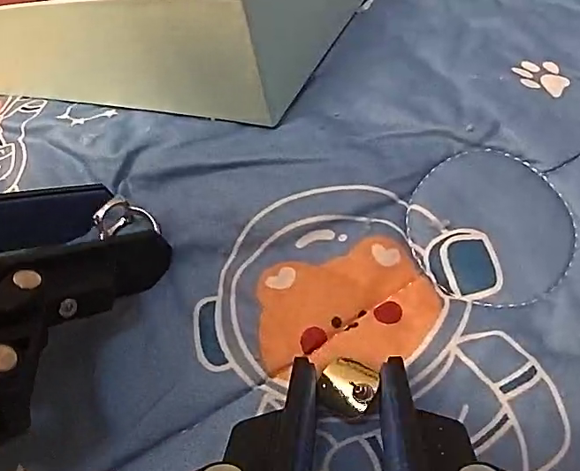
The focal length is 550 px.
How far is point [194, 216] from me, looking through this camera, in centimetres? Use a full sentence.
From where the picture was taken, point [194, 216] is about 16.3 centimetres away.
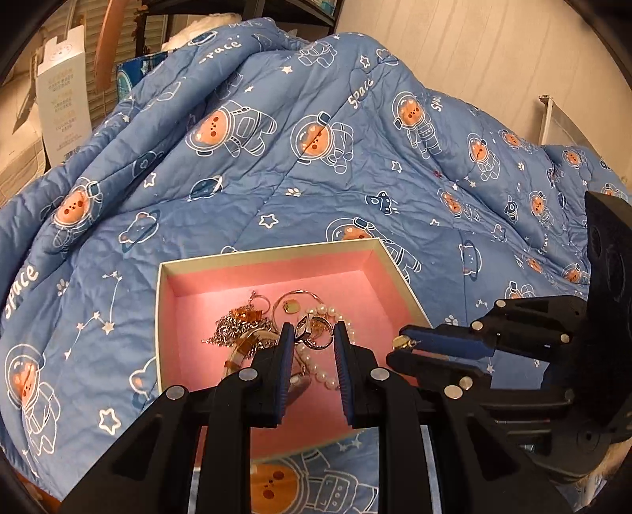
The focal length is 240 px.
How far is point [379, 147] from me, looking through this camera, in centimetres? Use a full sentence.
From where the picture was taken, point [379, 147] is about 37.2 centimetres away.
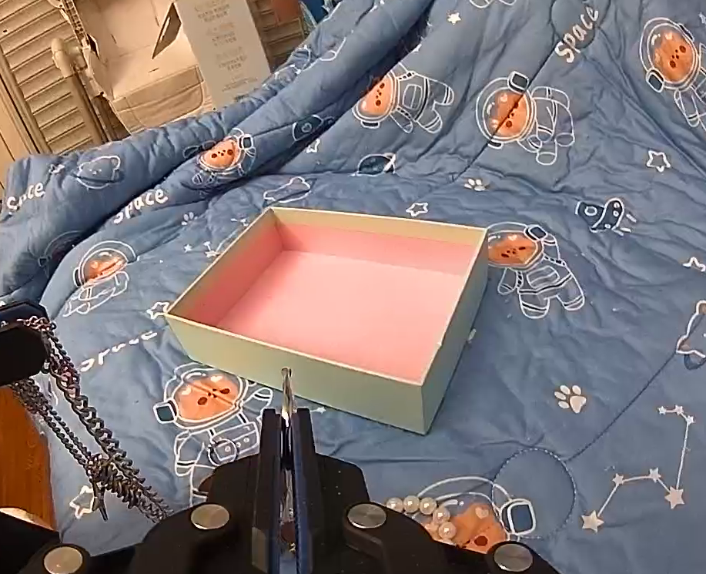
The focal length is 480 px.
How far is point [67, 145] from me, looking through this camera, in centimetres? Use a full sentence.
From where the picture was taken, point [67, 145] is about 139.8 centimetres away.
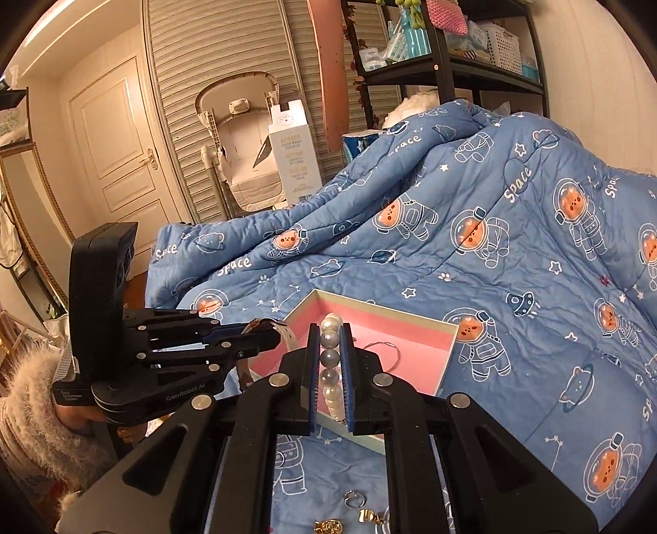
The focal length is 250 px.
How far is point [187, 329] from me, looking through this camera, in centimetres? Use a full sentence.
From where the picture was taken, point [187, 329] is about 17.6 centimetres away.
